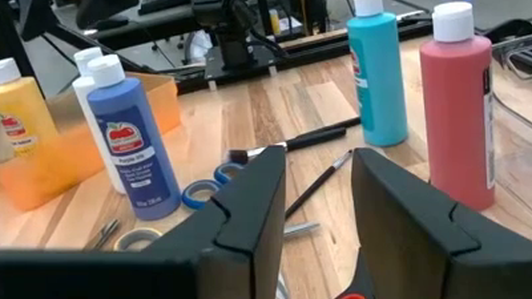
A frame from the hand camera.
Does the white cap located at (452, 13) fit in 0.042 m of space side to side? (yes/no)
Yes
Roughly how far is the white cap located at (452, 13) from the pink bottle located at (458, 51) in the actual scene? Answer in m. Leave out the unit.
0.026
